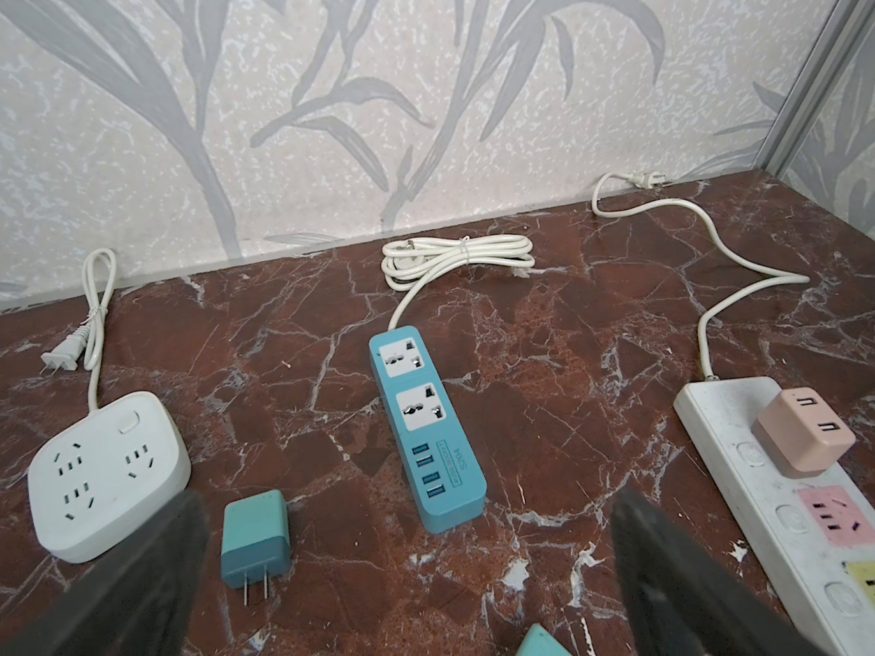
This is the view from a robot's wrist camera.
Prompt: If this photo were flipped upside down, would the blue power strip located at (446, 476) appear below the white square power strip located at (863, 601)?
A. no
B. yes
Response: B

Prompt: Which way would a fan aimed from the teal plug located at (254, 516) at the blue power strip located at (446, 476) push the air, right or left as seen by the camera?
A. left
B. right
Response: B

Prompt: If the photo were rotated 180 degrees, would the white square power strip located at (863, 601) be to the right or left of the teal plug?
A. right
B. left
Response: B

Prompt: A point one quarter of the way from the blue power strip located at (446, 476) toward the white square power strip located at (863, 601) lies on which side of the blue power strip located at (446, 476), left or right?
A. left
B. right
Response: B

